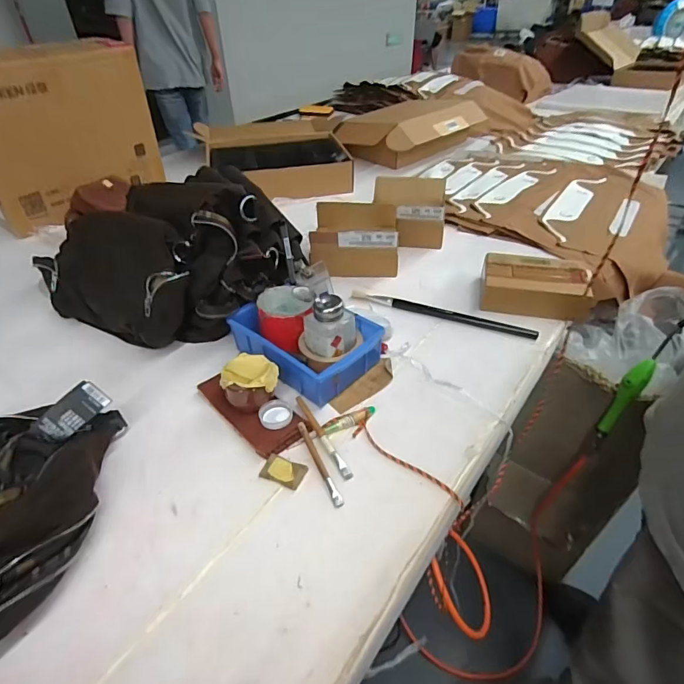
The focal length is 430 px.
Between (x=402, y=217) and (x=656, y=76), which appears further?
(x=656, y=76)

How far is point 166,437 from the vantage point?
0.528m

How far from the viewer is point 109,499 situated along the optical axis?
0.467 m

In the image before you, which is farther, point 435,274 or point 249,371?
point 435,274

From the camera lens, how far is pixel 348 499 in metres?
0.461

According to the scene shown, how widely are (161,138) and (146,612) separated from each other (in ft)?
8.677

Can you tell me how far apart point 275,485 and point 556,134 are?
1.274m

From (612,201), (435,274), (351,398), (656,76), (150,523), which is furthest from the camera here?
(656,76)

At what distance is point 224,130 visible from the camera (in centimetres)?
139.2

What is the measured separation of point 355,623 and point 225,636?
111mm

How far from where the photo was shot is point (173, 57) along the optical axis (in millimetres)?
2101

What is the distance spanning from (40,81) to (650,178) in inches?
51.69

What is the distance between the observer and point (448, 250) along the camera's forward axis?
878mm

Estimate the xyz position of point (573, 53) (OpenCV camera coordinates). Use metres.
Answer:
(1.036, -1.291, 1.932)

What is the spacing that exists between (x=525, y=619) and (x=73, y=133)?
60.19 inches

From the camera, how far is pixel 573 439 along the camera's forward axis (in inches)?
29.79

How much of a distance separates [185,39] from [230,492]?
2.370 metres

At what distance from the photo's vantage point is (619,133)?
48.60 inches

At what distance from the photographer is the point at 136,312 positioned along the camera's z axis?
24.00 inches

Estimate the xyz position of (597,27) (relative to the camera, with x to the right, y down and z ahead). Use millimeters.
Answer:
(1217, -1499, 2061)

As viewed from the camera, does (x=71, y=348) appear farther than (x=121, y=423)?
Yes

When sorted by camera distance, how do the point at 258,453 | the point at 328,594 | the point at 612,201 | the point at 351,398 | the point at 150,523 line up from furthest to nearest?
1. the point at 612,201
2. the point at 351,398
3. the point at 258,453
4. the point at 150,523
5. the point at 328,594

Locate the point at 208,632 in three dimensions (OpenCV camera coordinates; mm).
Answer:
(-114, 248, 370)
